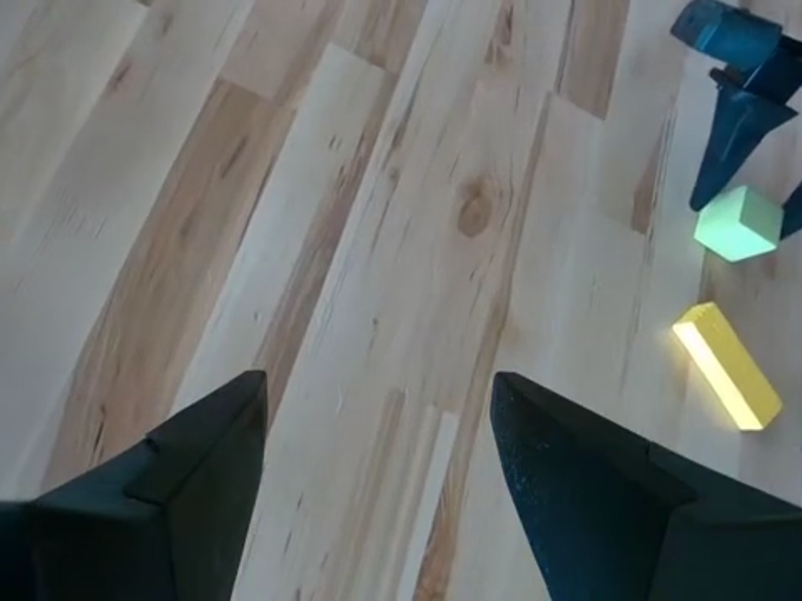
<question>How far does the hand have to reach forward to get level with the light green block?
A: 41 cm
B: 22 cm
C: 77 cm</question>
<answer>B</answer>
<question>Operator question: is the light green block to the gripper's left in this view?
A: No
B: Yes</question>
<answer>A</answer>
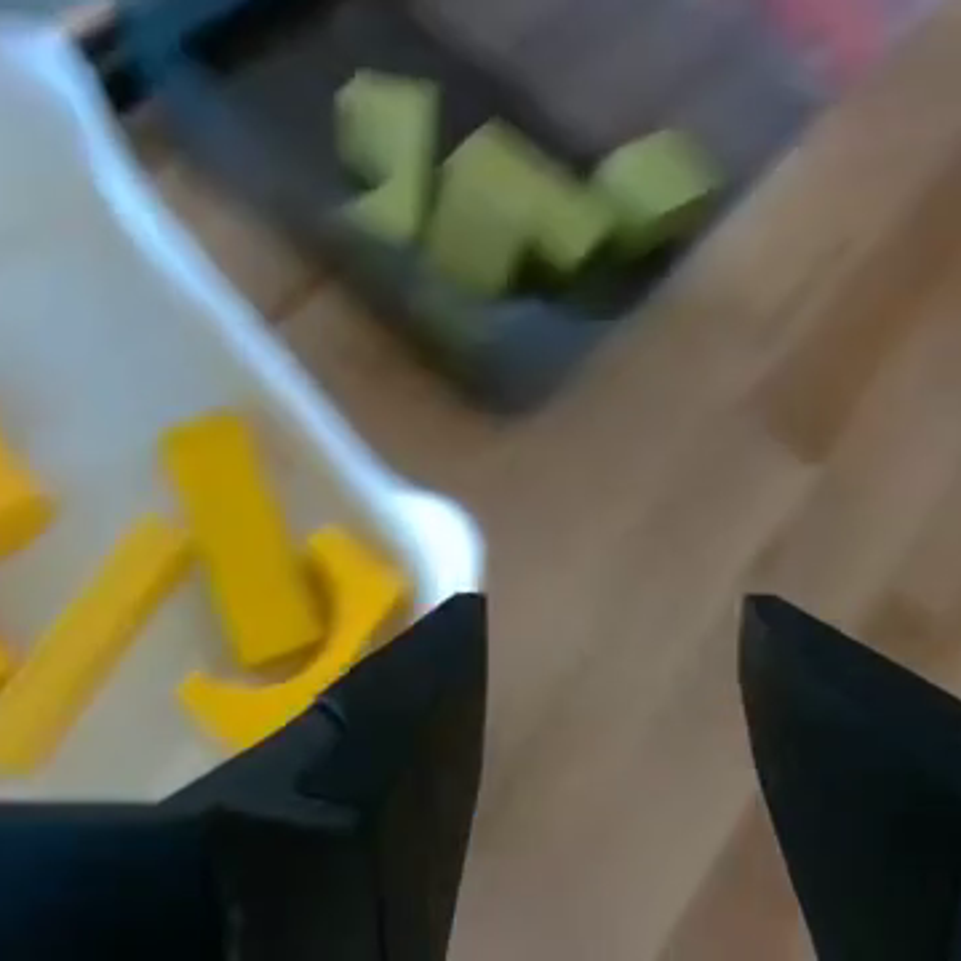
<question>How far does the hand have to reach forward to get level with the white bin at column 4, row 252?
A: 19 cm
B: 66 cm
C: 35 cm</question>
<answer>A</answer>
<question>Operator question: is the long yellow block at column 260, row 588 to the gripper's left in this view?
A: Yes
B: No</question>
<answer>A</answer>
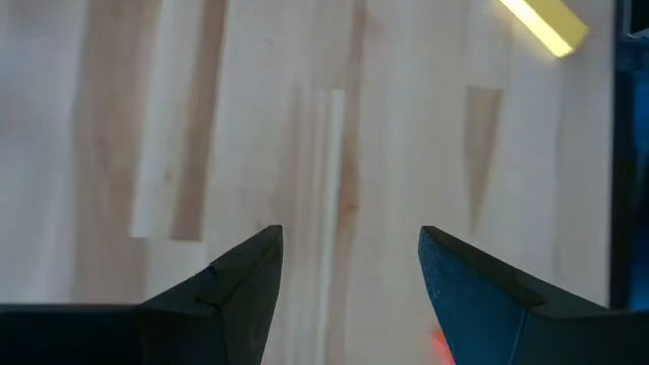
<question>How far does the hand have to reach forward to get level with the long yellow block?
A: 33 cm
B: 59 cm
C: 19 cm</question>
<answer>C</answer>
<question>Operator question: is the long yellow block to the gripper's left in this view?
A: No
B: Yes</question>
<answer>A</answer>
